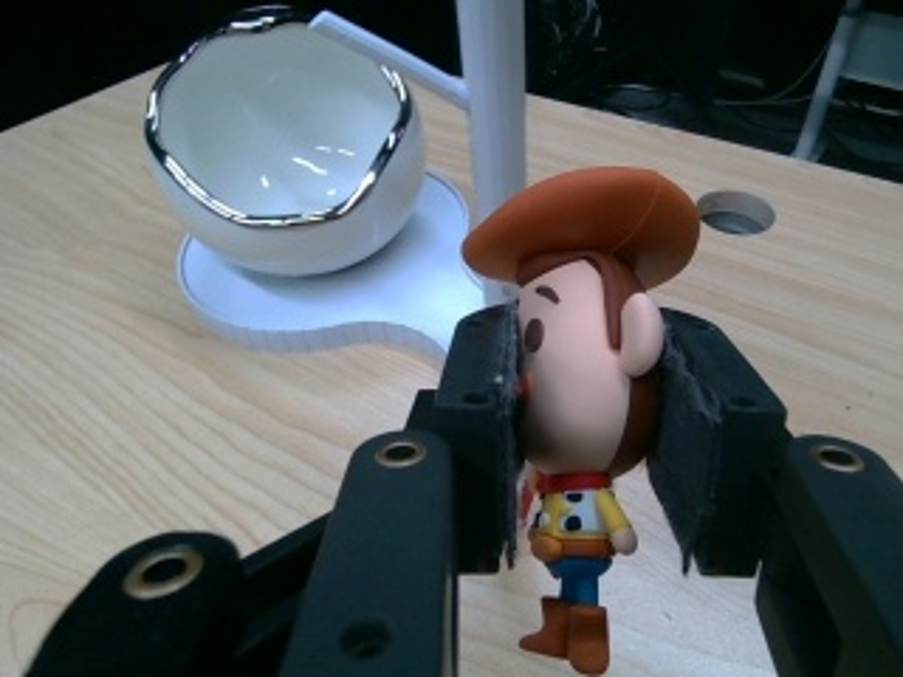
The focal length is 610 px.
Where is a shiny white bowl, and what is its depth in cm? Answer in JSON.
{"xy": [286, 145], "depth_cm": 35.2}
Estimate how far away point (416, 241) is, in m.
0.354
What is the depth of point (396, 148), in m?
0.286
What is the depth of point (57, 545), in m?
0.242
